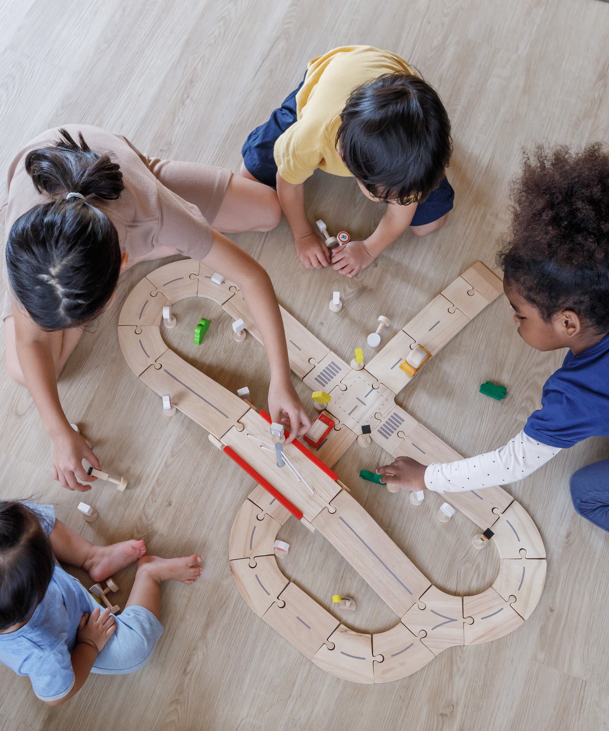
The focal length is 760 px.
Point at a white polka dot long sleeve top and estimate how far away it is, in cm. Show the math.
Location: (491, 466)
Edges: (424, 484), (559, 447)
Span in pixels = √((559 - 424)² + (484 - 447)²) = 140 px
True span ≈ 24.0 cm
Distance = focal length · true span / span in pixels = 760 · 24.0 / 140 = 130.3 cm
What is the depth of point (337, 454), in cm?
145.0
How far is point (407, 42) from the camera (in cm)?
171.9
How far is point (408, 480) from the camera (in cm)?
138.8
